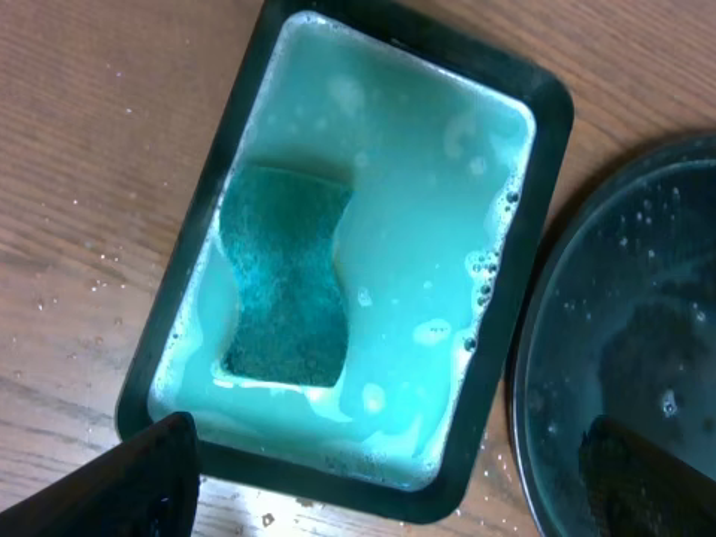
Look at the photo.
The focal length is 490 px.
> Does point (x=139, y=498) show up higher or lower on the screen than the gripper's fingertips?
lower
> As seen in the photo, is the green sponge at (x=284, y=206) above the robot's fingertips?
yes
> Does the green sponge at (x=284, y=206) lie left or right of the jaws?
left
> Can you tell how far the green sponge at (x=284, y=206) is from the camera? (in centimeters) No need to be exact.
26
